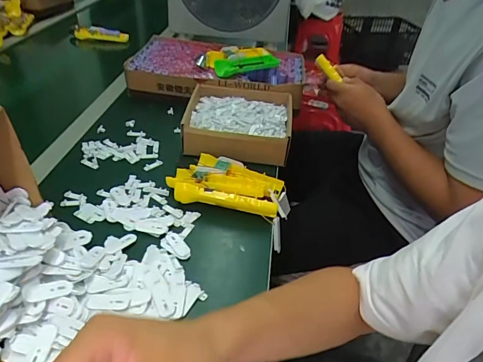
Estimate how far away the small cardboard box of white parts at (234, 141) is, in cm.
75.9
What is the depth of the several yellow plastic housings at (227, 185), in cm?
62.9
